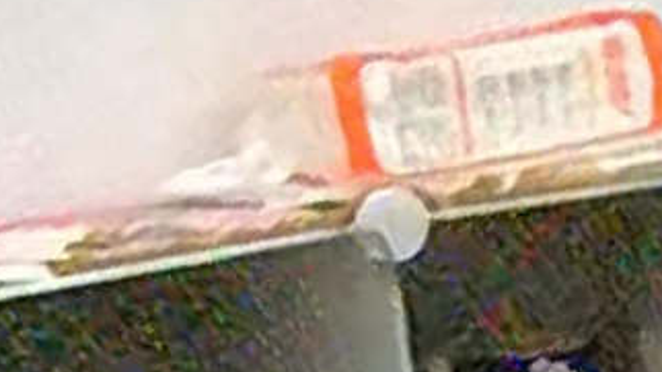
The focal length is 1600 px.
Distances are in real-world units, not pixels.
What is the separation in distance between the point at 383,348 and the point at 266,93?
0.502 feet

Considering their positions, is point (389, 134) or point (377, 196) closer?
point (377, 196)

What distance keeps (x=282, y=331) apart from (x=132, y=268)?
0.103 metres

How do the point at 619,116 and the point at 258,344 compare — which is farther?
the point at 619,116

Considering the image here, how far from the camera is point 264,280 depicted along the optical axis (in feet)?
2.543

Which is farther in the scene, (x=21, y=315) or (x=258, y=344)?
(x=258, y=344)

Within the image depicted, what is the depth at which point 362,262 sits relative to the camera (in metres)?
0.789

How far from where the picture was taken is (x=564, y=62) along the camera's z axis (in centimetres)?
95.6

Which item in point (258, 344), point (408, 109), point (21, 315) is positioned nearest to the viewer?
point (21, 315)

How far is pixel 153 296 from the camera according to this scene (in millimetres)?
753

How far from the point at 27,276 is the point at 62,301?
0.082ft

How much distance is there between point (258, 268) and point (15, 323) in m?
0.113

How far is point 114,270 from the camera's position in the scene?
0.727 m

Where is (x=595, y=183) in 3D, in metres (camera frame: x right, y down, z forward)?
(0.140, -0.001, 0.843)

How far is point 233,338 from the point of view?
79.8 centimetres

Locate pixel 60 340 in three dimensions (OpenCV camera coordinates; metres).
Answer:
(-0.122, 0.069, 0.750)

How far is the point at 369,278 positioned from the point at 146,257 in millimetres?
124

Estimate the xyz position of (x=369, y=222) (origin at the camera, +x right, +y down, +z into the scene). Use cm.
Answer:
(1.8, 1.8, 77.1)

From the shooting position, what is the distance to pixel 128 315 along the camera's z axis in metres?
0.755

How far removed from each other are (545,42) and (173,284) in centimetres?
30.9

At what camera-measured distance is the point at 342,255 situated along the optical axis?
2.562ft

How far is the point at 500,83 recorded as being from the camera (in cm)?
94.7

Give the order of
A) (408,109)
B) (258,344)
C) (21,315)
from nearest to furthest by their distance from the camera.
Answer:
(21,315) < (258,344) < (408,109)
